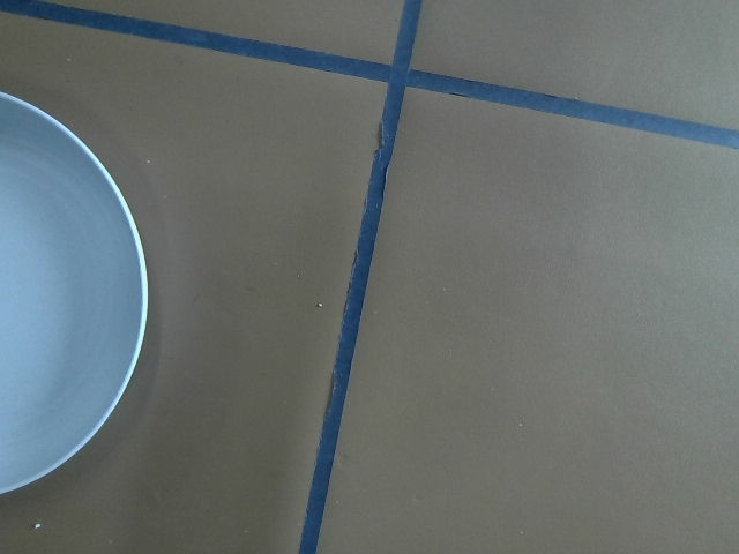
The depth of the spot at column 510, row 255 is 0.313 m.
The range from the camera to the spot at column 713, row 417 is 0.316 m.
The spot at column 631, row 453 sits 0.317 m from the camera.
The distance from the camera to the spot at column 323, row 404 comes out to 0.316 m.
